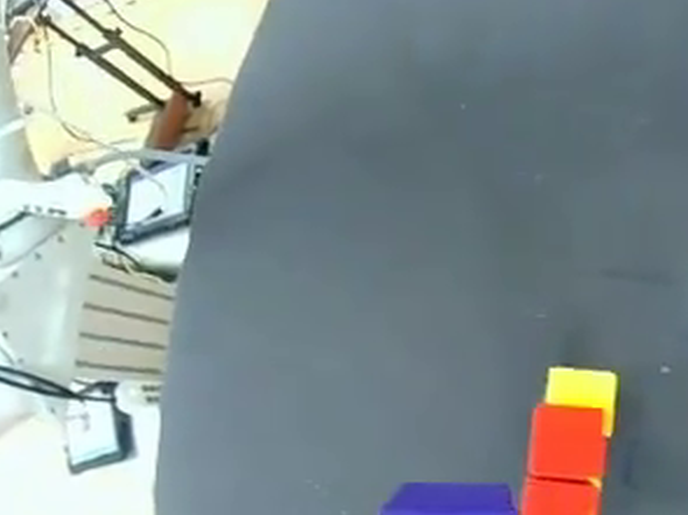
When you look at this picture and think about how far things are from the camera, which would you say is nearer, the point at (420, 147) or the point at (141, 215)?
The point at (420, 147)
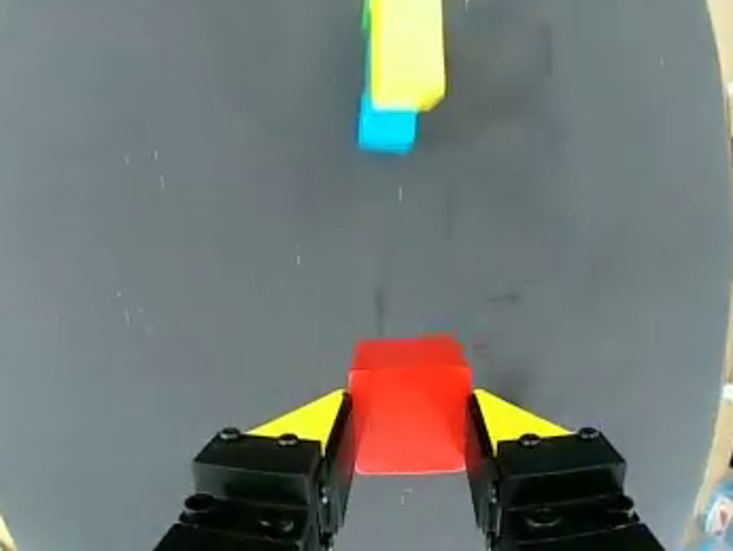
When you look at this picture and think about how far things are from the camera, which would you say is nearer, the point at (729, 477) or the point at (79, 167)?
The point at (79, 167)
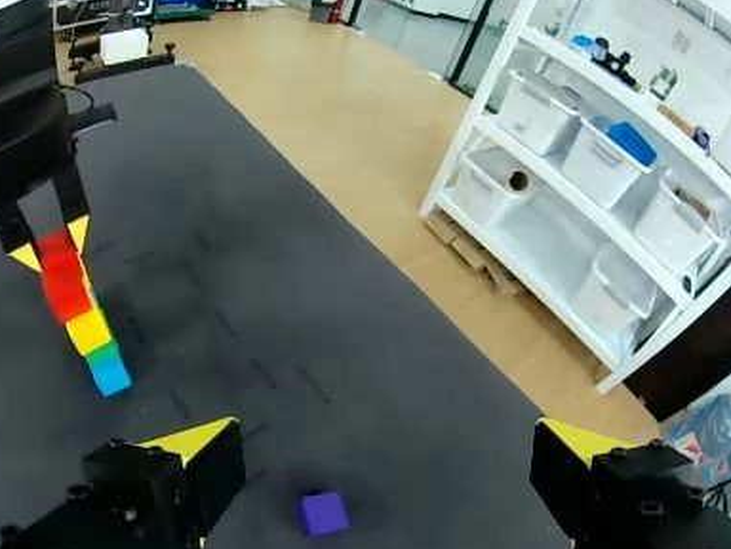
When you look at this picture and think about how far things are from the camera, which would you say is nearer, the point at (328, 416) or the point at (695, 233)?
The point at (328, 416)
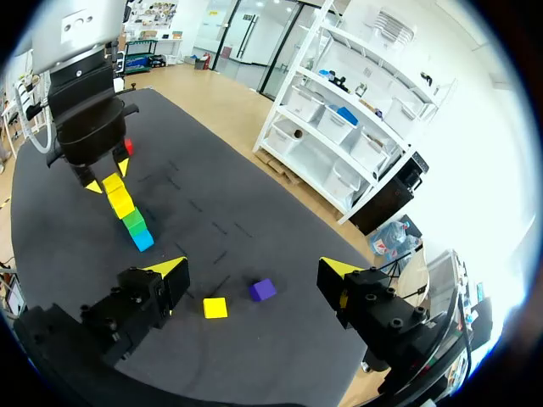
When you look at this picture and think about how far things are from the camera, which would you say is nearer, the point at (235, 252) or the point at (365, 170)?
The point at (235, 252)
